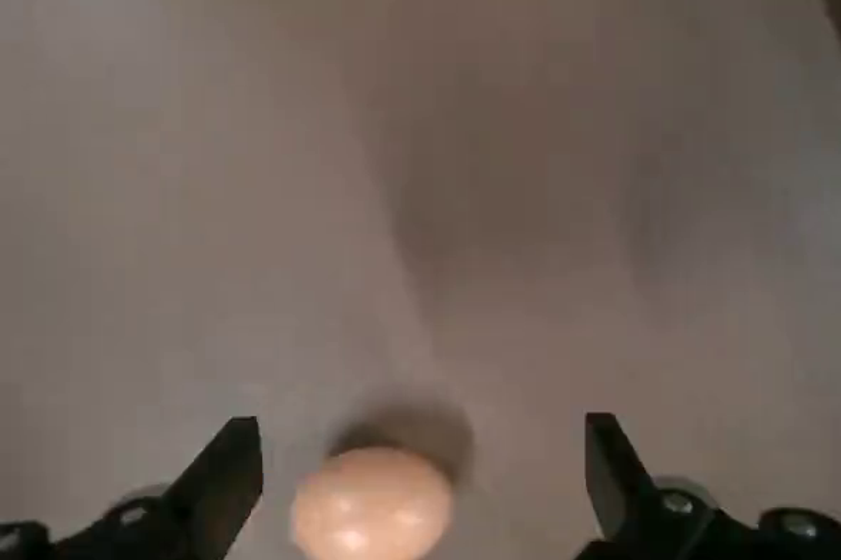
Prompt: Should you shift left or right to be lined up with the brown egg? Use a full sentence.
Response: In the photo, the brown egg is found to the left of the gripper.

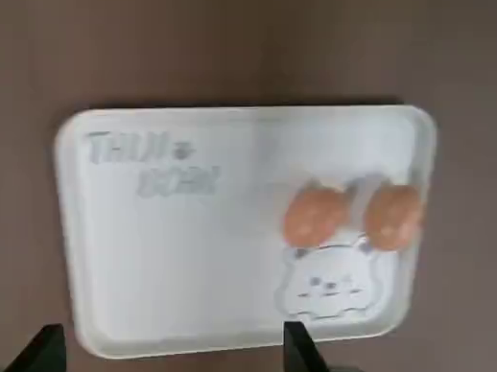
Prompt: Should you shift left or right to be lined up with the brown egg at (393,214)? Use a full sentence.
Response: In the photo, the brown egg at (393,214) is found to the right of the gripper.

